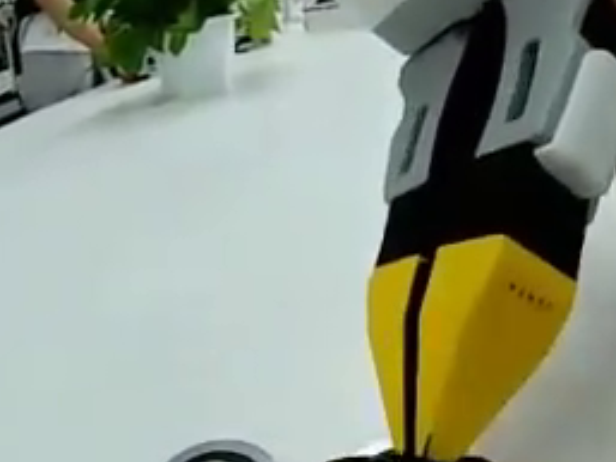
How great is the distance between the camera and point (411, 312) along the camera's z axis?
115 mm

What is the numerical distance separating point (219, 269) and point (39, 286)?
129 millimetres

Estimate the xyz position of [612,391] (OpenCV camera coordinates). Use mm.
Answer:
(107, 59, 153)

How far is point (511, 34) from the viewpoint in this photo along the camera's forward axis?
0.12 meters

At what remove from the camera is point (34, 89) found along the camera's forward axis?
1262 millimetres

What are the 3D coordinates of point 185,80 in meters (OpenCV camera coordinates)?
(-0.212, -0.247, 0.808)

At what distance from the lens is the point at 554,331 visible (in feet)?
0.32

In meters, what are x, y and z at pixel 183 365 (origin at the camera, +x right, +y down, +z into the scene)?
(-0.056, 0.056, 0.210)

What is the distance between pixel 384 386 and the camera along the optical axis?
117 millimetres

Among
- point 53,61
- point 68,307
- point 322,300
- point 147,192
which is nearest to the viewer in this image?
point 322,300

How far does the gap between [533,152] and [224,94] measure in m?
0.75

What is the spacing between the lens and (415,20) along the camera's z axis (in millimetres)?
150

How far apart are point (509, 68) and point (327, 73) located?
786mm

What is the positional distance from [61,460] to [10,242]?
0.877ft

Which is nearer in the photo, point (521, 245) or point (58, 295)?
point (521, 245)

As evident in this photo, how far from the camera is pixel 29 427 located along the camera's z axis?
18.4 centimetres

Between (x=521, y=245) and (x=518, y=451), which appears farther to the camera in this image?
(x=518, y=451)

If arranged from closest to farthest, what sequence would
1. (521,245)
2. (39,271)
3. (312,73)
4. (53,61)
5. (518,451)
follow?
(521,245) → (518,451) → (39,271) → (312,73) → (53,61)

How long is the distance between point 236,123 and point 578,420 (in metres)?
0.52

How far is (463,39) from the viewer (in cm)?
14.4

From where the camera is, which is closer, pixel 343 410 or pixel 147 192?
pixel 343 410

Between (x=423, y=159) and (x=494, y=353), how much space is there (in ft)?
0.21

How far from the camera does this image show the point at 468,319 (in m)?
0.09
